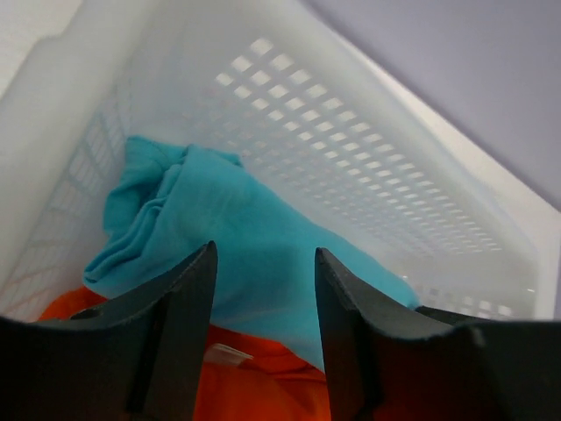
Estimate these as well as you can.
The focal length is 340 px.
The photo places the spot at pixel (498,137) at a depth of 41.4 cm.
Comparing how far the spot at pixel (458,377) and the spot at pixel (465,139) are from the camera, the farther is the spot at pixel (465,139).
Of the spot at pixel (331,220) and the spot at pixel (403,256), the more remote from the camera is the spot at pixel (403,256).
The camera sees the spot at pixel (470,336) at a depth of 3.5 cm.
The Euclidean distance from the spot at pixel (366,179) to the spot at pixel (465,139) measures 26.8 cm.
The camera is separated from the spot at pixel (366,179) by 21.3 cm.
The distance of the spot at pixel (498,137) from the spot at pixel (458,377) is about 46.4 cm.
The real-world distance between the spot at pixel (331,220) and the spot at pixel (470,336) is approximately 24.1 cm.
